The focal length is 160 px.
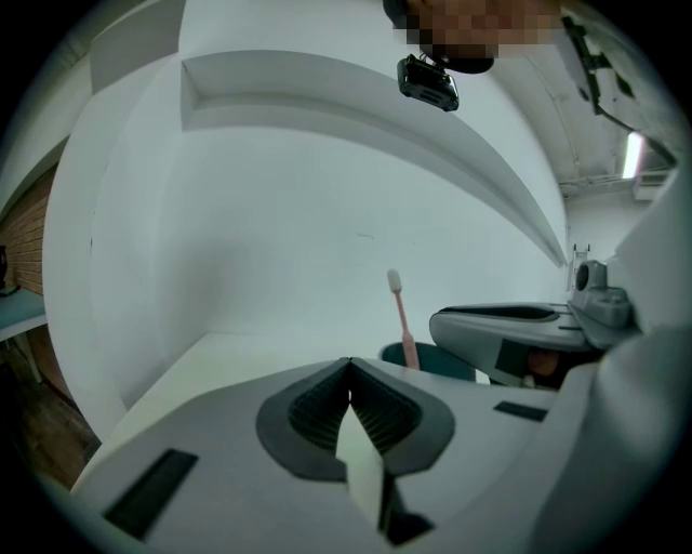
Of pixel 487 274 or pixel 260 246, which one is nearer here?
pixel 260 246

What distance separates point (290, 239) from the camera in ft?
1.253

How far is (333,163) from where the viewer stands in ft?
1.275

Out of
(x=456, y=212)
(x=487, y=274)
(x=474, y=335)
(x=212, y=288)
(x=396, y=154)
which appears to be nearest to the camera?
(x=474, y=335)

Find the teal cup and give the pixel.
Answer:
(439,360)

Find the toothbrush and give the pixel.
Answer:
(402, 319)

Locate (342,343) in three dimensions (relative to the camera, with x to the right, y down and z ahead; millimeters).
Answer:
(-12, 177, 419)

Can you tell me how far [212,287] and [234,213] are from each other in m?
0.187

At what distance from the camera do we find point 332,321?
0.441m

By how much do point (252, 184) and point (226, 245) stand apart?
0.161 meters

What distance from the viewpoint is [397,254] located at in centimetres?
47.7

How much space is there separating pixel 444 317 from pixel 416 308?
42.7 centimetres

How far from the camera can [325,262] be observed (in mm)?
415

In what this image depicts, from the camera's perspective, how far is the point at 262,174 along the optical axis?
339 mm

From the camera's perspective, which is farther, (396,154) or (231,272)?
(396,154)

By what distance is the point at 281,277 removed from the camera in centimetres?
38.7

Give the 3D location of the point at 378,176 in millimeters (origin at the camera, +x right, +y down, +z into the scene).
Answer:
(95, -298, 432)

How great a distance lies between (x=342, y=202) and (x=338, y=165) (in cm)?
11.1

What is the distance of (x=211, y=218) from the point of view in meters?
0.314
